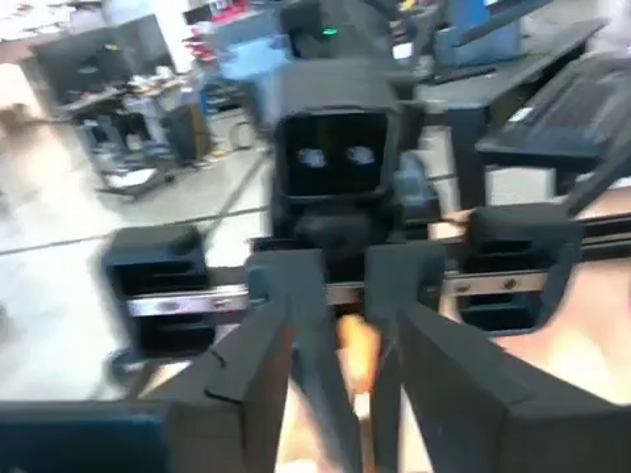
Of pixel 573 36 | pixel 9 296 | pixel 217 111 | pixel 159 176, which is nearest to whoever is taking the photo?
pixel 573 36

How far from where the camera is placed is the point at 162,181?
13.724 ft

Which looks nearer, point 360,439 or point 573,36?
point 360,439

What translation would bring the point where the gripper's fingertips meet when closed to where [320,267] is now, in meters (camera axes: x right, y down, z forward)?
(-0.006, -0.009, 0.041)

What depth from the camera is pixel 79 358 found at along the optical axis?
2.102 metres

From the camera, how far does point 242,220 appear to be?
3.065 metres

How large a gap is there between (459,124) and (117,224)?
10.862 ft

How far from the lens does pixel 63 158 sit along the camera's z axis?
5.241 m

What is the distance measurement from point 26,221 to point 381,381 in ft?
16.482

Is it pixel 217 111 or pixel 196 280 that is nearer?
pixel 196 280

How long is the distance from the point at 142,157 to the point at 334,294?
14.470ft

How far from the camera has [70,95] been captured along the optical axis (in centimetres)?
351.3

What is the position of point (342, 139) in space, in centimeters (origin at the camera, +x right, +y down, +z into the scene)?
(1.0, -3.5, 15.7)

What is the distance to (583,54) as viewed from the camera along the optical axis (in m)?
1.026

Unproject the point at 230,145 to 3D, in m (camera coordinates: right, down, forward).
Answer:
(-0.930, -0.996, 4.633)

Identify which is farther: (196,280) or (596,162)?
(596,162)

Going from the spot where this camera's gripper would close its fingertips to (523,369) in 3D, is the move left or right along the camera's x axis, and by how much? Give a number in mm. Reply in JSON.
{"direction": "right", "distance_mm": 26}

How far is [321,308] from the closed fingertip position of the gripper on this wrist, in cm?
3.5

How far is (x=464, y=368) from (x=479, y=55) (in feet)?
3.353

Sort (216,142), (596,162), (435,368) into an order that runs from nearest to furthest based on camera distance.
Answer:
(435,368) → (596,162) → (216,142)

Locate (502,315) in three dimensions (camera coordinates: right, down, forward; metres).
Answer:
(0.085, 0.036, 0.194)

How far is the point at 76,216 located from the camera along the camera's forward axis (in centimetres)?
396.5

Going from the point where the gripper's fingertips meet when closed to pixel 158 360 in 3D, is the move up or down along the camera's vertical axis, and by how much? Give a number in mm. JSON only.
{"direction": "down", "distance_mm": 34}

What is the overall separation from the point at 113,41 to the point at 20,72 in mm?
2214

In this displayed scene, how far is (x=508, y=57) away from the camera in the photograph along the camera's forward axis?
0.925 m

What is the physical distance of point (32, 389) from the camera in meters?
1.975
